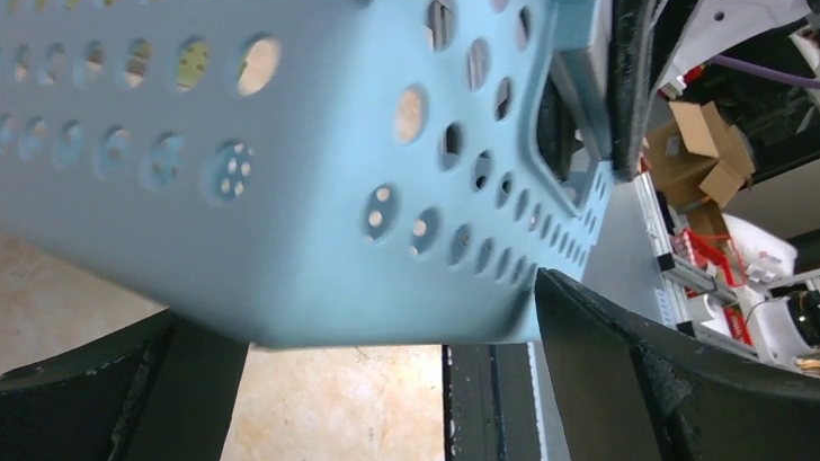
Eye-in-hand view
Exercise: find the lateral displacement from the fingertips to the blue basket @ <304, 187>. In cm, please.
left: 1.2cm
